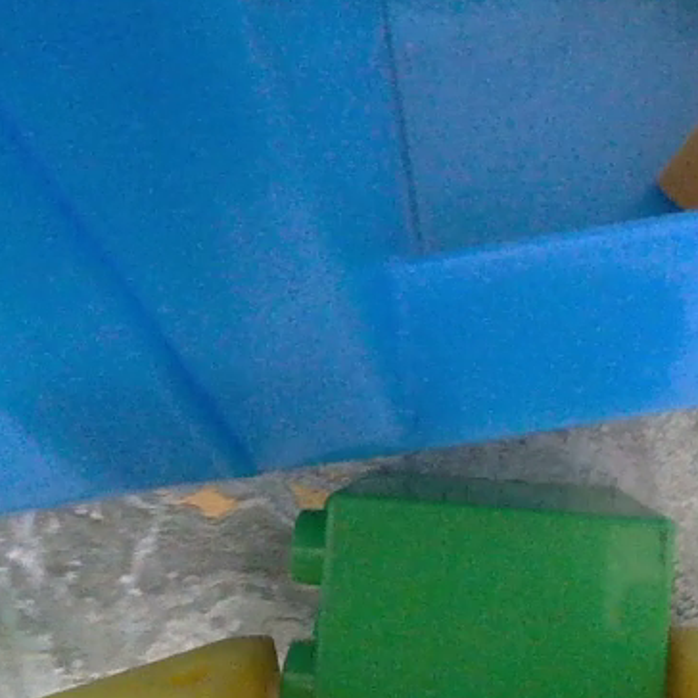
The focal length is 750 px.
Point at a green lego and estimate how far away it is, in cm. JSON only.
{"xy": [484, 654], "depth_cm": 8.1}
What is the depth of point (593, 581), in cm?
8.1
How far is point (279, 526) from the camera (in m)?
0.11
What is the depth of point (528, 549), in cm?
8.1
